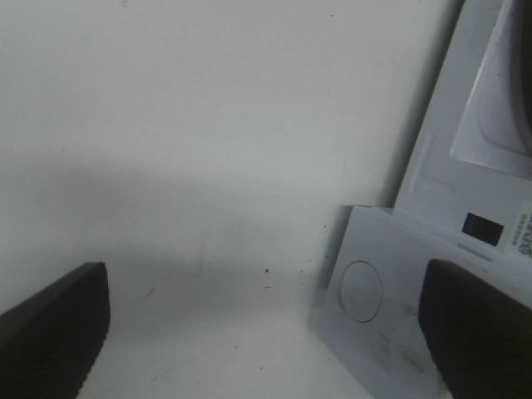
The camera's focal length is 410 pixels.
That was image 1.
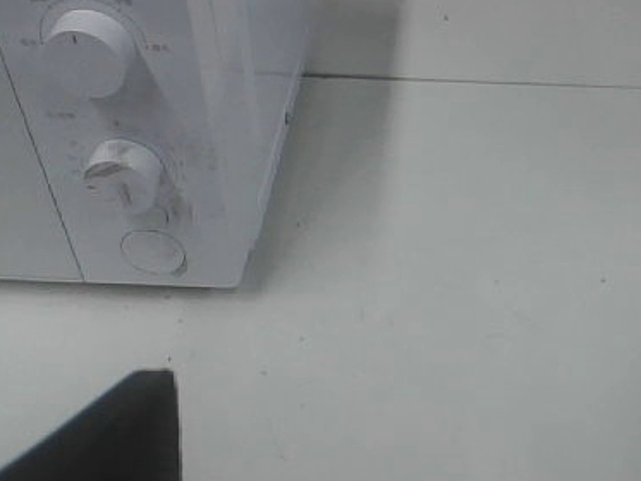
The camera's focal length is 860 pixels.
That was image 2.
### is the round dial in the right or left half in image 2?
Left

